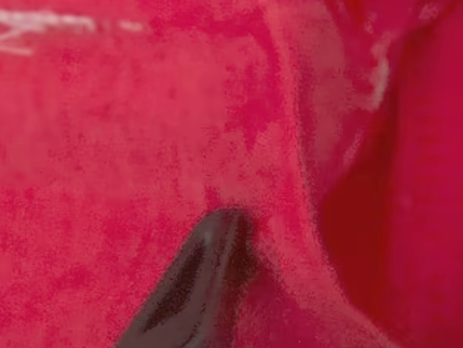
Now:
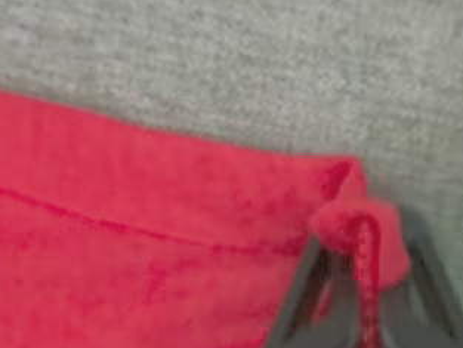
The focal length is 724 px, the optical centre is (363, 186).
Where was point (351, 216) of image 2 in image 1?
moved
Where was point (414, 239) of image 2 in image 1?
moved
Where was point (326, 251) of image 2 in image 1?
moved
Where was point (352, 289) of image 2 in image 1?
moved
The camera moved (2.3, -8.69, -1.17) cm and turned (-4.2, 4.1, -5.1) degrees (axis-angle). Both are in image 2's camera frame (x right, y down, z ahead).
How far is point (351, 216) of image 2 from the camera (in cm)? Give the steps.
In image 1: it moved, so can't triangulate
Depth ~ 8.7 cm
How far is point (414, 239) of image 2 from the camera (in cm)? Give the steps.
In image 1: it moved, so can't triangulate
Depth ~ 8.7 cm
